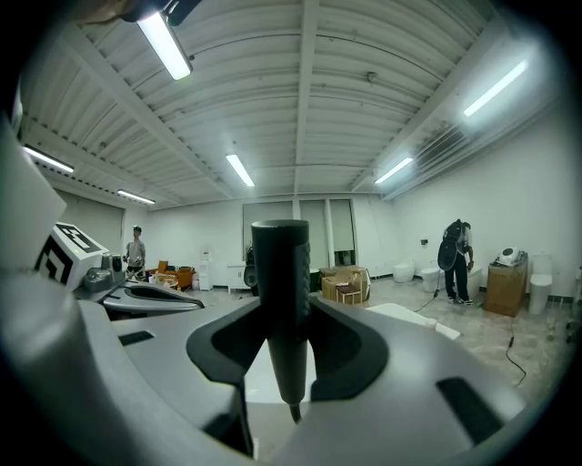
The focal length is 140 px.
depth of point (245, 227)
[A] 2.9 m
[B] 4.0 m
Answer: [B]
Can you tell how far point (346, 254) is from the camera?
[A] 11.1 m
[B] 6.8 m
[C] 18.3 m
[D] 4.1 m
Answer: [D]
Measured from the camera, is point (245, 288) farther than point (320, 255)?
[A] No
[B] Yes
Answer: [A]
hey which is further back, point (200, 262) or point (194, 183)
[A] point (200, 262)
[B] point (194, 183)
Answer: [A]
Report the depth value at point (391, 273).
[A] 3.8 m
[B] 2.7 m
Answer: [A]
